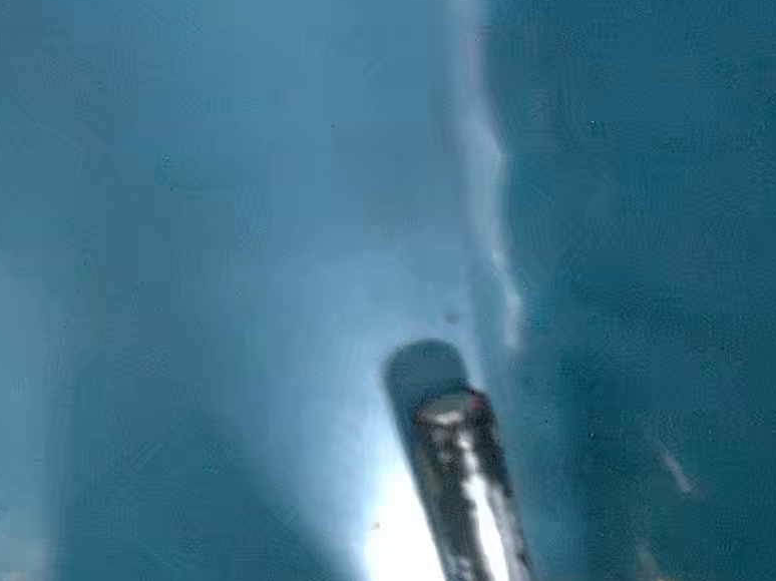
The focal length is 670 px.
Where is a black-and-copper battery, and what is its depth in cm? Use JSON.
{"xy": [458, 447], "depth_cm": 8.4}
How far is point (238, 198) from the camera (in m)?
0.07
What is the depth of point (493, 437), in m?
0.09
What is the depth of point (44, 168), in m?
0.07
